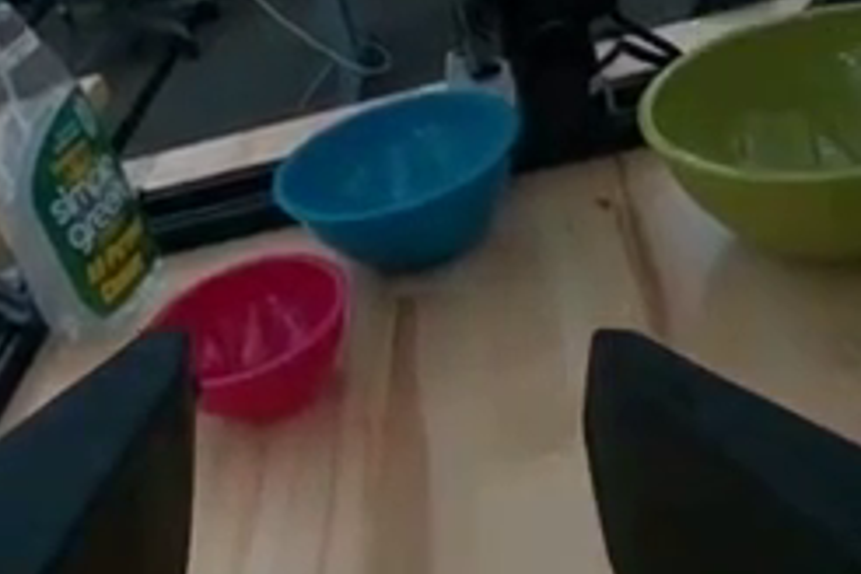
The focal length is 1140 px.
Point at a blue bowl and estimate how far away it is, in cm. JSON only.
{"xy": [414, 211], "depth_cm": 63.4}
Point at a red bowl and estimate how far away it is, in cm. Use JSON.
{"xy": [257, 316], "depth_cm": 64.0}
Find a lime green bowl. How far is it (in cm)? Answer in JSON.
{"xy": [817, 127], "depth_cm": 62.4}
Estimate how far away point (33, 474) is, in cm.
7.2
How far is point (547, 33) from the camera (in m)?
0.70
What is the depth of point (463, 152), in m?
0.71
